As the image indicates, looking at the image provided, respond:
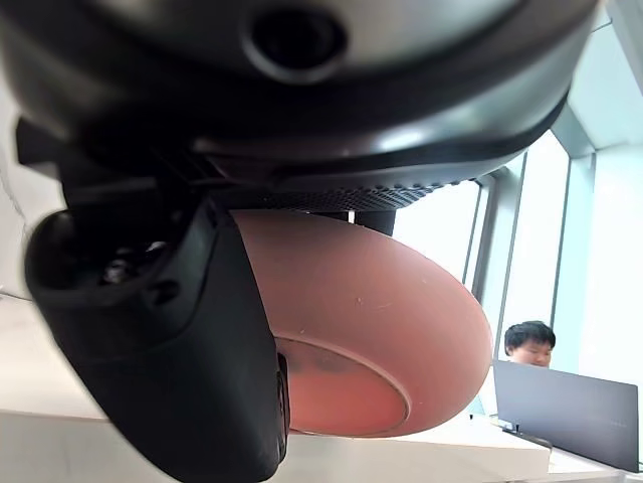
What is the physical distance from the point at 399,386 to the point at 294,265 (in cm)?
5.9

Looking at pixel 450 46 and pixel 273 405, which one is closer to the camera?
pixel 450 46

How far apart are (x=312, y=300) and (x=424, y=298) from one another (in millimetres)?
39

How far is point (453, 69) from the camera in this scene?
4.6 cm

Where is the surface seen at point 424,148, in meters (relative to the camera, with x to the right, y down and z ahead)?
(0.019, -0.019, 0.057)

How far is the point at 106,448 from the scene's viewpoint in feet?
0.456

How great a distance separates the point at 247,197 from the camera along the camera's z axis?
0.064 metres

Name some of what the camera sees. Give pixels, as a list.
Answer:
- pink plate [372,333]

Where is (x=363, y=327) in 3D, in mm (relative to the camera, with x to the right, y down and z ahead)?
(14, 25, 101)

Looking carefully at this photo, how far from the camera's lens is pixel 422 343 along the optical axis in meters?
0.107

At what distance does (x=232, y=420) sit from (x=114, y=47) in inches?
2.78

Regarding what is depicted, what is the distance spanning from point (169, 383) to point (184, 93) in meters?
0.049

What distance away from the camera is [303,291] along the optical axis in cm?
9.9

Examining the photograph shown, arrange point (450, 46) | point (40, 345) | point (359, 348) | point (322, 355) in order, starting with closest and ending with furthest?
point (450, 46) → point (359, 348) → point (322, 355) → point (40, 345)

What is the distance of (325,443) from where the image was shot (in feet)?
0.645

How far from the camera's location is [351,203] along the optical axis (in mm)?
79

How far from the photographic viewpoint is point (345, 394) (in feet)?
0.517

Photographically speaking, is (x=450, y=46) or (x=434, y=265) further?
(x=434, y=265)
